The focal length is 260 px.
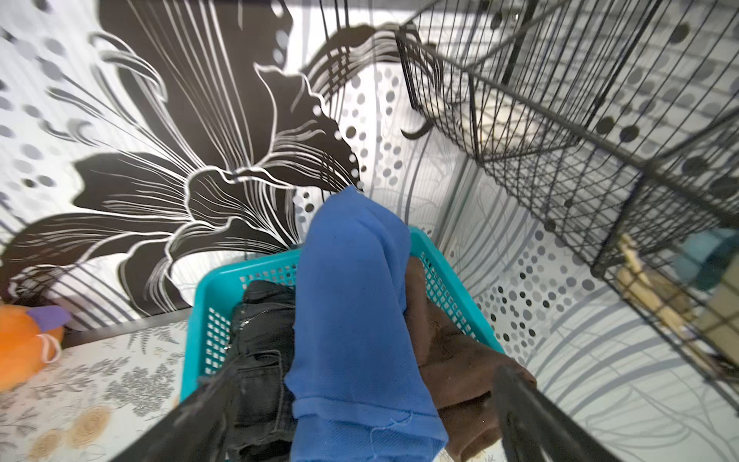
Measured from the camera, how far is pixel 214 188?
1.132 ft

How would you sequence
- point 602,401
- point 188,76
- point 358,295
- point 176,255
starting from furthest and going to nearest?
1. point 176,255
2. point 602,401
3. point 188,76
4. point 358,295

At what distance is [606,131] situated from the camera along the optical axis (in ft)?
0.789

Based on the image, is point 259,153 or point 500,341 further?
point 500,341

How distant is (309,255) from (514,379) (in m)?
0.206

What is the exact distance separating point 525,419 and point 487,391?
195 mm

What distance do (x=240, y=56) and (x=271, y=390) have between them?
1.006 ft

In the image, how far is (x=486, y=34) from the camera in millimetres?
300

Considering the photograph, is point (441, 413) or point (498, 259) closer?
point (441, 413)

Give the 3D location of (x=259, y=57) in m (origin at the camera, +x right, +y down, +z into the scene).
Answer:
(-0.110, -0.168, 0.268)

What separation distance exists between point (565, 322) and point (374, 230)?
0.884 feet

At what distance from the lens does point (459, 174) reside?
43.9cm

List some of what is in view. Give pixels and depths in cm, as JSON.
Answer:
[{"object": "long pants", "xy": [352, 320], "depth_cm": 20.7}, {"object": "brown garment", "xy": [451, 351], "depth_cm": 29.1}]

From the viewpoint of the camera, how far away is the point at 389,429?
169 millimetres

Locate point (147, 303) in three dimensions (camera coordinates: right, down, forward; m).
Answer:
(-0.363, 0.113, 0.431)

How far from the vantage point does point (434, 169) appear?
1.397 ft

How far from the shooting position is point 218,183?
1.120 ft

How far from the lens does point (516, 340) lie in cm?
40.7
